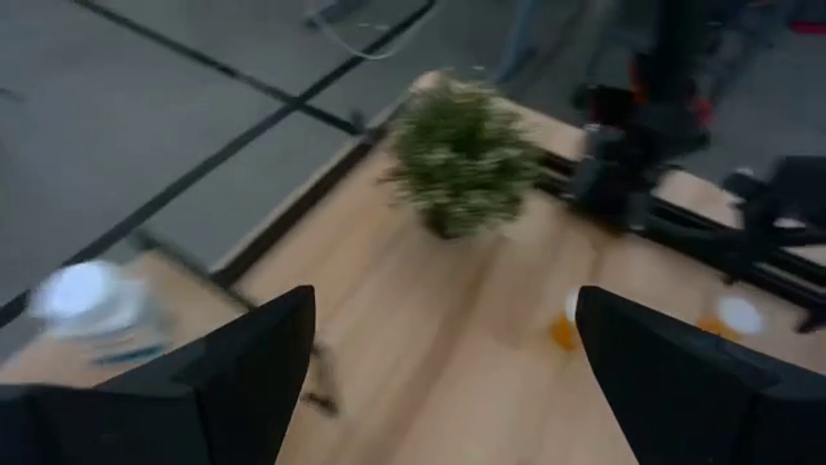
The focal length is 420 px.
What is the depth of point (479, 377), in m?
0.473
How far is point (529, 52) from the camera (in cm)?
252.4
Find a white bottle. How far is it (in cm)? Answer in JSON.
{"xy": [96, 305], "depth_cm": 25.1}
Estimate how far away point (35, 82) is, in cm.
204.4
